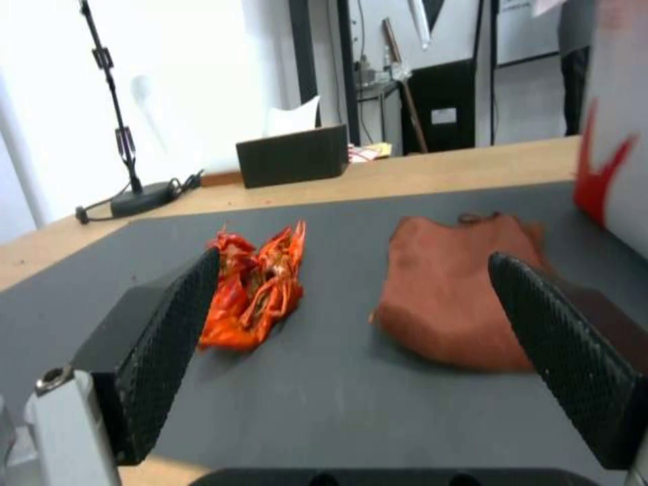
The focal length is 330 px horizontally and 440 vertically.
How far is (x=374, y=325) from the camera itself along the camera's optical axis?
0.875ft

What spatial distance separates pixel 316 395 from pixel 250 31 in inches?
29.73

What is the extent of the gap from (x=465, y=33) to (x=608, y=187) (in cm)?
247.6

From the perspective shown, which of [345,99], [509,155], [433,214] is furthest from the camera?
[345,99]

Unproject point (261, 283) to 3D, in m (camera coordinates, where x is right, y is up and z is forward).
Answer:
(-0.059, -0.028, 0.310)

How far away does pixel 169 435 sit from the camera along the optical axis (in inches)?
8.20

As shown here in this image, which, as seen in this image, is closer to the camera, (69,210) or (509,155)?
(509,155)

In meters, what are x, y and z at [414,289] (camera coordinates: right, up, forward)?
(0.064, -0.025, 0.236)

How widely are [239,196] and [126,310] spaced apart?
2.111ft

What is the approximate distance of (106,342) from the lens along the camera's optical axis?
7.5 centimetres

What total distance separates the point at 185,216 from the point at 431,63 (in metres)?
2.364

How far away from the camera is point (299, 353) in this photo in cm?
25.3

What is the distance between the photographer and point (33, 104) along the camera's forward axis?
39.23 inches

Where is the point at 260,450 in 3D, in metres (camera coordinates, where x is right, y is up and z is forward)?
(-0.037, -0.090, 0.189)

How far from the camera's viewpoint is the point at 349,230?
1.453 feet

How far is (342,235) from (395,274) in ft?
0.544

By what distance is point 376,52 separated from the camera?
2535mm

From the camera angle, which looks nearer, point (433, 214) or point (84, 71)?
point (433, 214)

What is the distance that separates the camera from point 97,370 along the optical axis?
0.068 meters

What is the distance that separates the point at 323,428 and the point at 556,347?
0.450 feet

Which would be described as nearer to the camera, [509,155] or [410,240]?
[410,240]

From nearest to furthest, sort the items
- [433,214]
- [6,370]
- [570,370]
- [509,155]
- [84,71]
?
[570,370] → [6,370] → [433,214] → [509,155] → [84,71]

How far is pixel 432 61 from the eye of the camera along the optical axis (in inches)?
97.95
